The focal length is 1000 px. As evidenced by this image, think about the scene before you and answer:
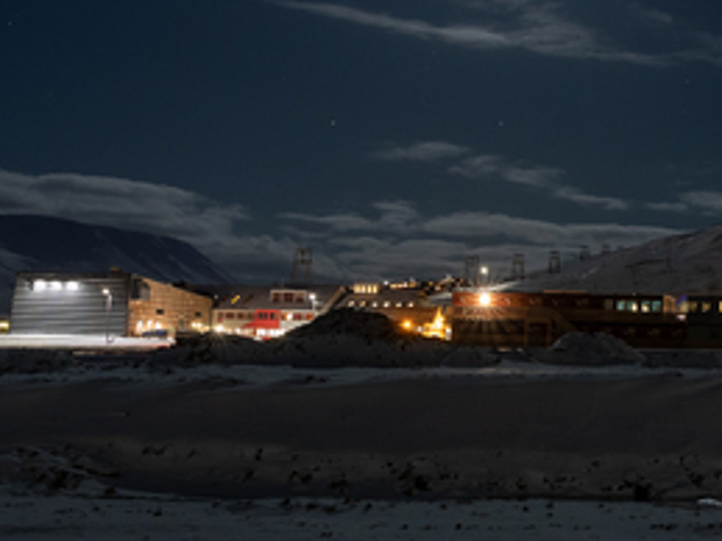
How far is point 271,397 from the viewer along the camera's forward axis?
103ft

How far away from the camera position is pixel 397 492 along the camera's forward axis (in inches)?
833

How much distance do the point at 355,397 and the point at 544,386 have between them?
5886 mm

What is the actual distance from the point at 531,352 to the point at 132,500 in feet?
140

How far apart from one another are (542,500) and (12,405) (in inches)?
736

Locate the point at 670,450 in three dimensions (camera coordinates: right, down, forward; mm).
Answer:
(7641, 4541, 23838)

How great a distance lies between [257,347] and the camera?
180 ft

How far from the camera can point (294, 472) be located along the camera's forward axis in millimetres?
23855

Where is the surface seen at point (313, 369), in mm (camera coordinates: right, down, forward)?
(-1773, 4545, 46933)

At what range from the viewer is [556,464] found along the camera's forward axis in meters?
23.3

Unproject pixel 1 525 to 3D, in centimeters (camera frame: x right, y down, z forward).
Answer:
(-475, 360, 1566)

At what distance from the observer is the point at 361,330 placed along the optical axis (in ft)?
202

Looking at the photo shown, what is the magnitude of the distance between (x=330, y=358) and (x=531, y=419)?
23304 millimetres

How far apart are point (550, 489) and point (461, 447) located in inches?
195

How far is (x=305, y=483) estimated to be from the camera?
2280 cm

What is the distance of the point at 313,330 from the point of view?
212 feet

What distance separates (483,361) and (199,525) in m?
37.3

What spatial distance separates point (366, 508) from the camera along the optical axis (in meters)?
17.7
